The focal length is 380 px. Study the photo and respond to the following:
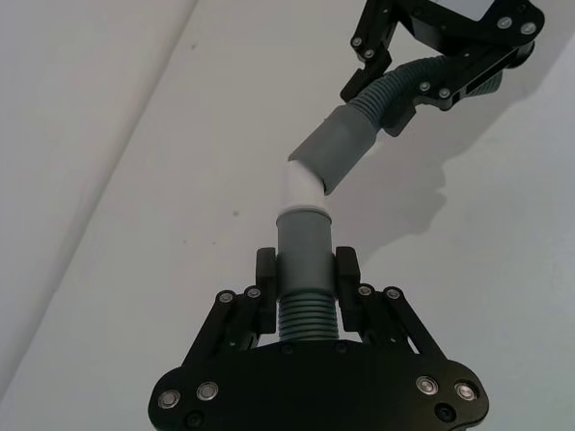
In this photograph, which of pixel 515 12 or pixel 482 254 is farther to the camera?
pixel 482 254

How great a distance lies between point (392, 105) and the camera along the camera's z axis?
0.576 feet

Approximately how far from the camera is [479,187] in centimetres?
26.0

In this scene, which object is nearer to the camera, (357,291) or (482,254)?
(357,291)

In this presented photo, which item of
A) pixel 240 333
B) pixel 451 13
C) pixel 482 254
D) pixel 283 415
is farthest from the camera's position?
pixel 482 254

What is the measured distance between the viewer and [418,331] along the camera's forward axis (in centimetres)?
11.8

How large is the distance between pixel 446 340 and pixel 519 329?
0.133 ft

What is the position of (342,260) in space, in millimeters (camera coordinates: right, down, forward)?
(21, 17, 146)

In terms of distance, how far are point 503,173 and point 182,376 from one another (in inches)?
10.03

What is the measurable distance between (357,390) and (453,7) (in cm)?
16.3

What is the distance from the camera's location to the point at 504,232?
0.778ft

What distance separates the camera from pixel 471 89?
16.3cm

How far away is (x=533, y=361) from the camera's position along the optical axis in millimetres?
195

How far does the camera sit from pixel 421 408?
87 mm

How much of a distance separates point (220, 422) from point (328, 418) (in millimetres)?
24

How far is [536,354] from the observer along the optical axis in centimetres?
19.6

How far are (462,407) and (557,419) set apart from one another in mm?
139

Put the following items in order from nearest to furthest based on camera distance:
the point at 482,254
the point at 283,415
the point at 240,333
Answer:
1. the point at 283,415
2. the point at 240,333
3. the point at 482,254

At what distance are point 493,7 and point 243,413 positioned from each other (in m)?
0.180

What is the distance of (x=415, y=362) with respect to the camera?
0.324 feet

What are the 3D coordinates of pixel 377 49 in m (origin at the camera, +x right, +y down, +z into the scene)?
(0.044, -0.080, 0.182)

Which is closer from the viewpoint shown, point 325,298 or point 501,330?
point 325,298

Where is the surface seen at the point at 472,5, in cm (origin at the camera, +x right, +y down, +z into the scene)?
(8.0, -9.1, 16.2)
